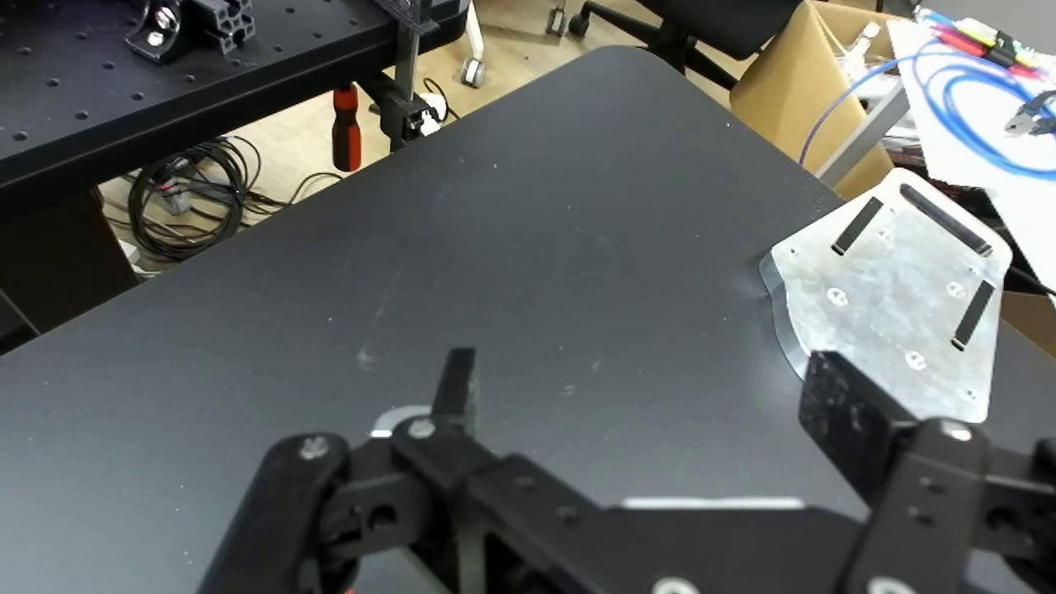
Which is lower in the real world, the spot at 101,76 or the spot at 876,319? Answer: spot at 876,319
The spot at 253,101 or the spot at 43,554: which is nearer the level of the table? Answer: spot at 43,554
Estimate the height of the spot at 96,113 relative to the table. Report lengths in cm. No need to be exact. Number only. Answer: 7
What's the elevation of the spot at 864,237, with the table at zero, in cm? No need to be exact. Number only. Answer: 2
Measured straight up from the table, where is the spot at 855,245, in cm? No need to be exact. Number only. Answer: 2
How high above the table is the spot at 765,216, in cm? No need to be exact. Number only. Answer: 0
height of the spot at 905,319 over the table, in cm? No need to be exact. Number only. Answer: 2
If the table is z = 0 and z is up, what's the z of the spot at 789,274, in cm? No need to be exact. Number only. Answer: 2
